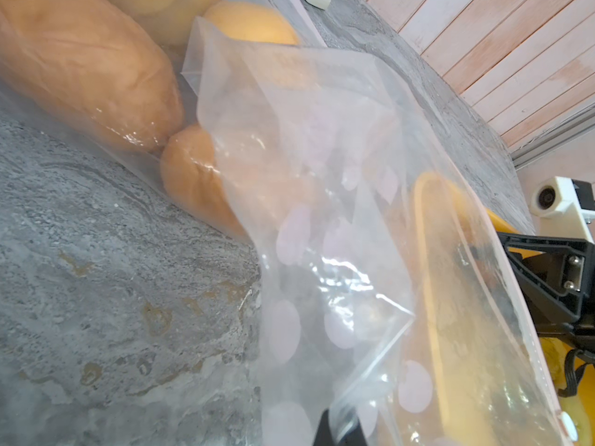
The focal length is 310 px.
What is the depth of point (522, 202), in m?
0.683
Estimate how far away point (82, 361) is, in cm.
13.5
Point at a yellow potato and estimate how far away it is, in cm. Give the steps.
Pixel: (65, 48)
Edges: (30, 97), (109, 2)
Size in pixels = √((109 - 30)² + (97 - 2)²) = 124 px
True size ≈ 5.2 cm
Distance from the camera = focal length × true size / size in pixels = 310 × 5.2 / 124 = 13.0 cm
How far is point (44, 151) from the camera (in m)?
0.151
